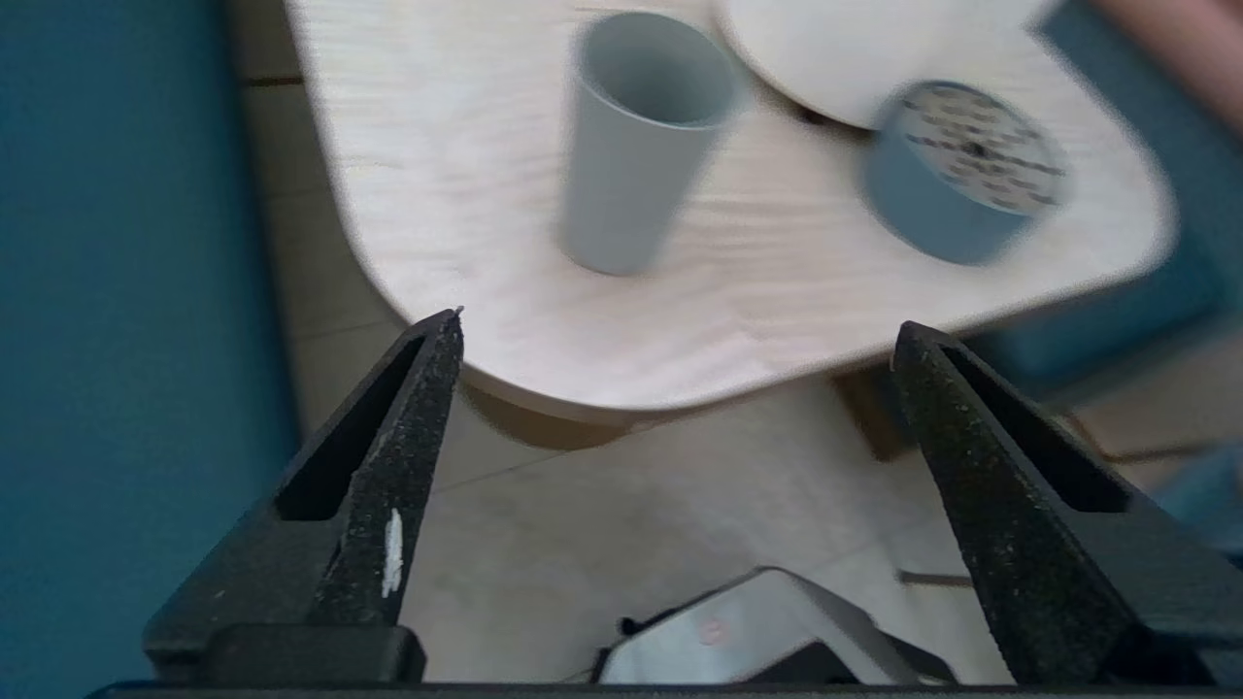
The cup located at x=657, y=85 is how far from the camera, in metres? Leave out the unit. 0.302
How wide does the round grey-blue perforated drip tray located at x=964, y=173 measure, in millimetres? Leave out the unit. 111
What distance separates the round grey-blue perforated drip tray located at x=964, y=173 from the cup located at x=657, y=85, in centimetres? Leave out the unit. 22.5
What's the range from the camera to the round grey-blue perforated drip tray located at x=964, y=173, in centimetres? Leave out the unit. 39.8
